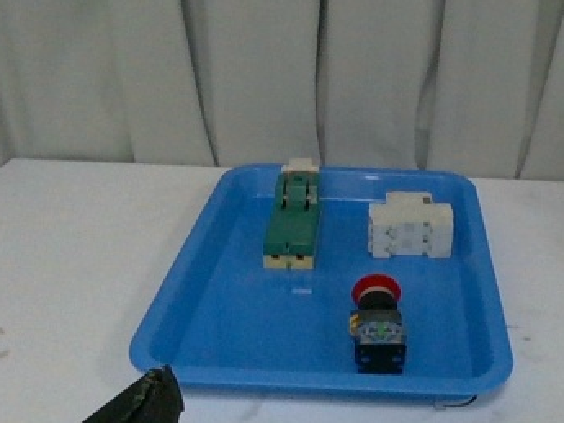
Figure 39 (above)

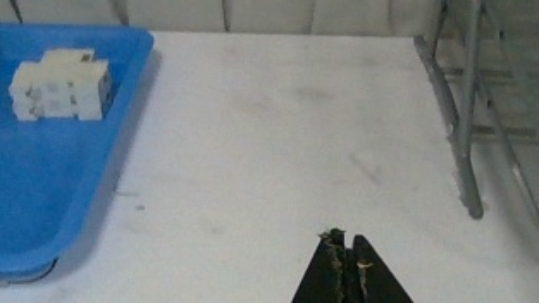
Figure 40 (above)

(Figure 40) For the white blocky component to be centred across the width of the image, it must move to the right.
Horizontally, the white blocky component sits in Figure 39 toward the right.
